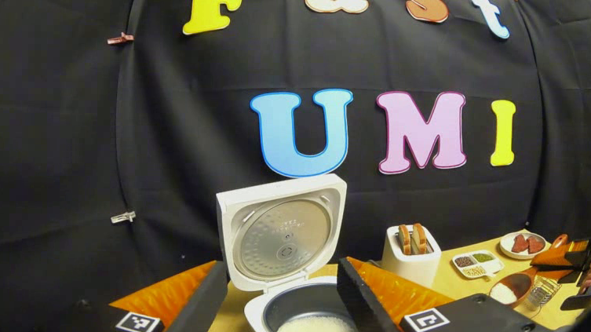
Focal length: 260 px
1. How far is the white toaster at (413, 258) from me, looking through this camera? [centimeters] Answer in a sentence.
From the lens, the white toaster at (413, 258) is about 52.0 cm away.
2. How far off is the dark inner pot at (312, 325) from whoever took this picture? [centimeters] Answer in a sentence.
The estimated depth of the dark inner pot at (312, 325) from the camera is 43.8 cm.
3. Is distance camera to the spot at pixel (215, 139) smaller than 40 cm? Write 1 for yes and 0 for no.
0
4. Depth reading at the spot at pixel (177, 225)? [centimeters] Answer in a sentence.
The spot at pixel (177, 225) has a depth from the camera of 82.2 cm.
